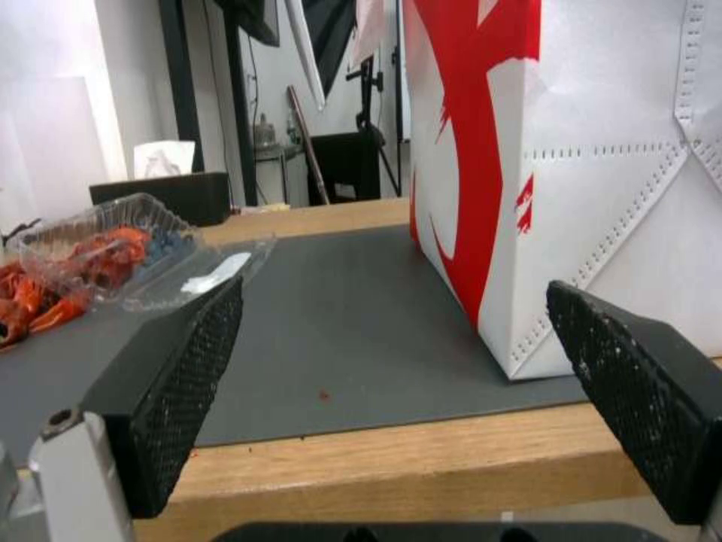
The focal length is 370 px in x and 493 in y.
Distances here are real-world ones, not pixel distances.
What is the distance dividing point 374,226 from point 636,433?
1.784ft

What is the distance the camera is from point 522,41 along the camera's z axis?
0.18 m

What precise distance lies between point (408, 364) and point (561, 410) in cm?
9.7

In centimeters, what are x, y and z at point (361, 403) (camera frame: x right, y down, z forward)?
(-0.1, 6.2, 22.8)

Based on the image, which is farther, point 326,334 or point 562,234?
point 326,334

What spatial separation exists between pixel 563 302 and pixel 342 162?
2723 millimetres

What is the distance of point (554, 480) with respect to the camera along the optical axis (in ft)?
0.58

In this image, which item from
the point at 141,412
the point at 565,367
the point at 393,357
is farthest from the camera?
the point at 393,357

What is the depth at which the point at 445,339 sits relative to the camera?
0.927 feet

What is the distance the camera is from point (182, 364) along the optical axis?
83 mm

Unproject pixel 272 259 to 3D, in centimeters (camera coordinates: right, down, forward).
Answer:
(-12.5, -1.2, 50.7)

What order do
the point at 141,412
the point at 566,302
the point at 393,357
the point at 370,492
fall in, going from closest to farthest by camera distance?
the point at 141,412, the point at 566,302, the point at 370,492, the point at 393,357

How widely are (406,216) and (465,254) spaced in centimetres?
40.7

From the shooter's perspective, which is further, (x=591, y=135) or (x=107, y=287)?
(x=107, y=287)

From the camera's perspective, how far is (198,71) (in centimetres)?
105.9

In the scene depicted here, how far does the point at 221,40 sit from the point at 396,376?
1.32m

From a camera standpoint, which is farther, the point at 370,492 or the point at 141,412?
the point at 370,492

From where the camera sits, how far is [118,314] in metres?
0.38

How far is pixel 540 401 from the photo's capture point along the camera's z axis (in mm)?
208

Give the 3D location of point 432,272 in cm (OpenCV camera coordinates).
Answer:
(7.8, 0.1, 40.9)

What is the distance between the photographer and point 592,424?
190mm

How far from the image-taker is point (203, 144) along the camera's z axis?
1075mm

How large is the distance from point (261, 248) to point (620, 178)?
16.75 inches
